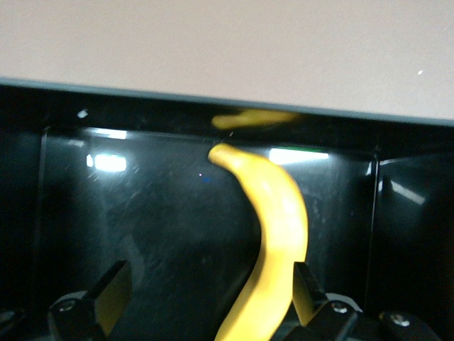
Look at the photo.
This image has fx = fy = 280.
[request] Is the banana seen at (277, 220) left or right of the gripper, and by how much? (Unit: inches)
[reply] 1.8 inches to the right
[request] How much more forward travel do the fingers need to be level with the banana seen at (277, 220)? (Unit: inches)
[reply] about 1.9 inches
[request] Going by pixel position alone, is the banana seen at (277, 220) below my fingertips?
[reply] no
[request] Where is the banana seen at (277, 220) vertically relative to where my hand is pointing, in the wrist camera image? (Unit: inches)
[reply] 0.9 inches up
